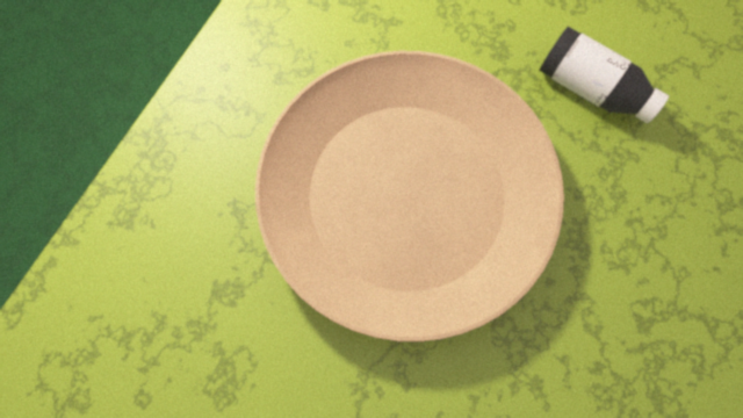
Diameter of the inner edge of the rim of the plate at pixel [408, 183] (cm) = 26.6
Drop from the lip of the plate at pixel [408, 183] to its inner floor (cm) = 2.9
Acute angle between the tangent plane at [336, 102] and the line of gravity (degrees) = 57
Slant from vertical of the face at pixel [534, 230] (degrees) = 55
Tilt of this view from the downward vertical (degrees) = 18
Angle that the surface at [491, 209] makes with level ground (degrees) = 0
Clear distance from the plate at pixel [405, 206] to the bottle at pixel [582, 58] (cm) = 4.6
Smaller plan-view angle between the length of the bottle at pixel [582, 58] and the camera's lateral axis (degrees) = 36
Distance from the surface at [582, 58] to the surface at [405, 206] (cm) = 21.4
